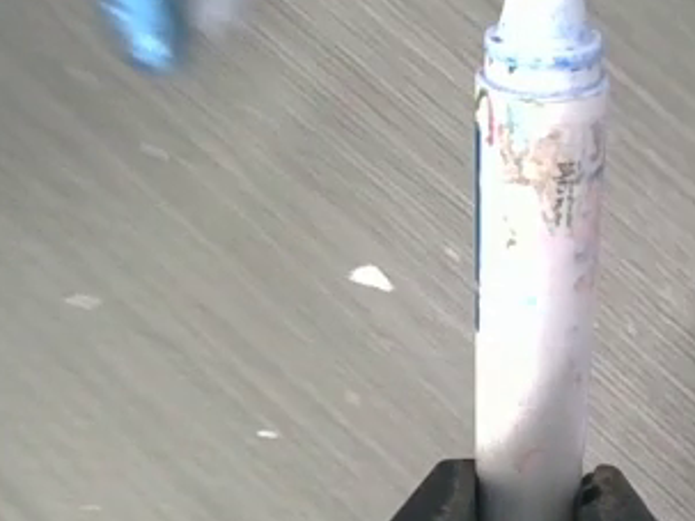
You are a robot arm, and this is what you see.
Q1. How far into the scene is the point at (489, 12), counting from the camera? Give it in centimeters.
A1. Its depth is about 28 centimeters.

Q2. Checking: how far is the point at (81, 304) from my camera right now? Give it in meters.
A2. Around 0.35 meters.

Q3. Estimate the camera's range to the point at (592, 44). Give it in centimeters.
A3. Roughly 10 centimeters.

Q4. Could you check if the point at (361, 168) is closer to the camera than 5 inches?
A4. no

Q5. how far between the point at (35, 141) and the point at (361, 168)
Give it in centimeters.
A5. My estimate is 12 centimeters.

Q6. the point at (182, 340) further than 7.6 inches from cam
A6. yes

